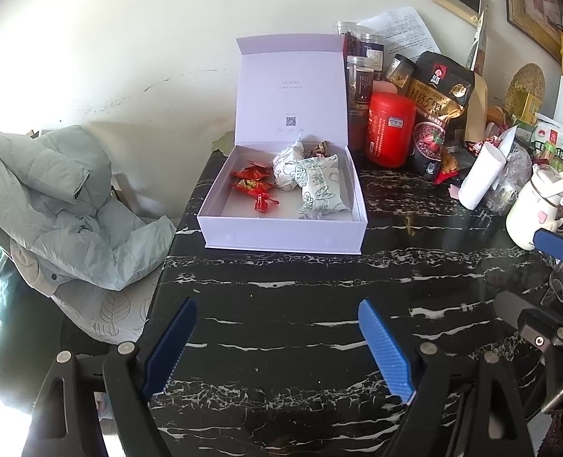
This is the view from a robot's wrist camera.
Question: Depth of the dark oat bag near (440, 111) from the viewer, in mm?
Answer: About 377 millimeters

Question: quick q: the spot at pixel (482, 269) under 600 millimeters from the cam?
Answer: Yes

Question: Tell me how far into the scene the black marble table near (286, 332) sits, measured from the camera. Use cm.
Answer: About 25.3 centimeters

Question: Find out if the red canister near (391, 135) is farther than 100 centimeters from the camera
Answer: No

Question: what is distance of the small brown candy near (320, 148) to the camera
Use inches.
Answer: About 17.0 inches

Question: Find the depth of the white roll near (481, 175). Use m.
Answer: About 0.332 meters

